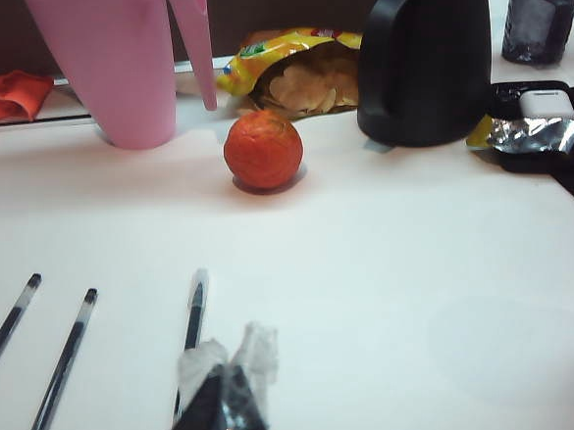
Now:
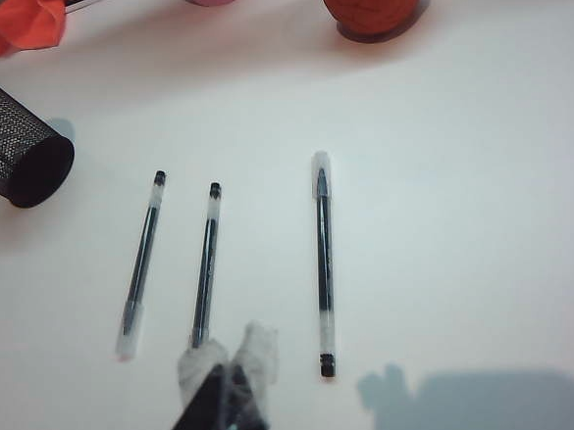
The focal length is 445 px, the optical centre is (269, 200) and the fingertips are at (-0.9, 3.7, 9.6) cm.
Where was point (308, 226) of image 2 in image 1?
[178, 332]
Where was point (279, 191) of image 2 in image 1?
[156, 300]
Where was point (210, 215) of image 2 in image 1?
[80, 318]
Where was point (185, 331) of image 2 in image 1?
out of view
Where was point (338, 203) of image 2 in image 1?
[210, 314]
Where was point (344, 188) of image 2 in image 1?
[218, 302]
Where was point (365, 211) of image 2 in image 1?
[234, 322]
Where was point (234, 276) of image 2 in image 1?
[91, 376]
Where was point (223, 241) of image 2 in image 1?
[87, 343]
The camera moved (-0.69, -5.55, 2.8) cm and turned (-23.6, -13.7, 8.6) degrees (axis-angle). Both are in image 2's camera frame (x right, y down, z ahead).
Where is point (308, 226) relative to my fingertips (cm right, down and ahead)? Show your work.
Match in image 1: (178, 332)
Lens distortion: small
Corrected for the turn = (178, 332) rotated by (23.6, 13.7, -8.6) degrees = (294, 148)
Disparity in y = 148 − 226 = -78 px
Pixels from centre = 148 − 200 = -52 px
Depth = (focal length × move down − pixels from centre × move ahead) ÷ disparity = (445 × (-5.55) − (-52) × 2.8) ÷ (-78) = (-2469.75 − (-145.6)) ÷ (-78) = -2324.15 ÷ (-78) = 29.8 cm
Right of the camera = (x − centre x) × depth ÷ focal length = (308 − 269) × 29.8 ÷ 445 = 2.6 cm
Down from the camera = (y − centre y) × depth ÷ focal length = (226 − 200) × 29.8 ÷ 445 = 1.7 cm
From the fingertips = (right, down, depth) − fingertips = (2.6, 1.7, 29.8) − (-0.9, 3.7, 9.6) = (3.5, -2.0, 20.2) cm
Is that point where the fingertips would close? no
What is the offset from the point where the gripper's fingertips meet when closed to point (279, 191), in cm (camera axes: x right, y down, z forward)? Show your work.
Match in image 1: (156, 300)
Lens distortion: small
Corrected for the turn = (156, 300) rotated by (23.6, 13.7, -8.6) degrees = (268, 121)
Disparity in y = 121 − 191 = -70 px
Pixels from centre = 121 − 200 = -79 px
Depth = (focal length × move down − pixels from centre × move ahead) ÷ disparity = (445 × (-5.55) − (-79) × 2.8) ÷ (-70) = (-2469.75 − (-221.2)) ÷ (-70) = -2248.55 ÷ (-70) = 32.1 cm
Right of the camera = (x − centre x) × depth ÷ focal length = (279 − 269) × 32.1 ÷ 445 = 0.7 cm
Down from the camera = (y − centre y) × depth ÷ focal length = (191 − 200) × 32.1 ÷ 445 = -0.6 cm
From the fingertips = (right, down, depth) − fingertips = (0.7, -0.6, 32.1) − (-0.9, 3.7, 9.6) = (1.6, -4.3, 22.5) cm
Is that point where the fingertips would close? no
